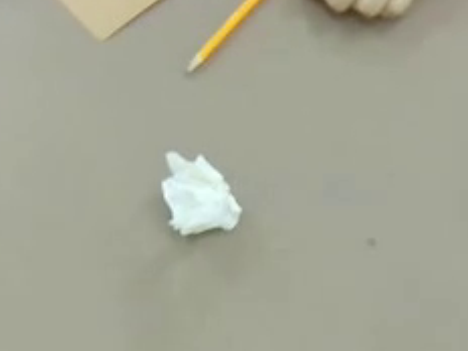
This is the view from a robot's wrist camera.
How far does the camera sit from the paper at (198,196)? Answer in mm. Around 477 mm
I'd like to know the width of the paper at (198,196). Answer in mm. Around 43 mm
